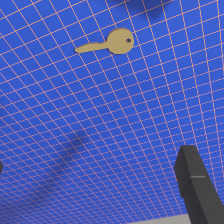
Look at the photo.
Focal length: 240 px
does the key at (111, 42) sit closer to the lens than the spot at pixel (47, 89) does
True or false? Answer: true
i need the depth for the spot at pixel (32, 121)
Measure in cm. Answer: It's roughly 27.1 centimeters from the lens.
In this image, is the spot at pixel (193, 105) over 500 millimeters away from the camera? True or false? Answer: false
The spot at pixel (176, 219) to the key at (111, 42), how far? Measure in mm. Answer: ~2819 millimeters
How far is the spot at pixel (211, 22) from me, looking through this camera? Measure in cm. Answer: It's about 19.9 centimeters away.
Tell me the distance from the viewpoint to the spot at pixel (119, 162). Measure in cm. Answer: It's roughly 33.0 centimeters from the lens.
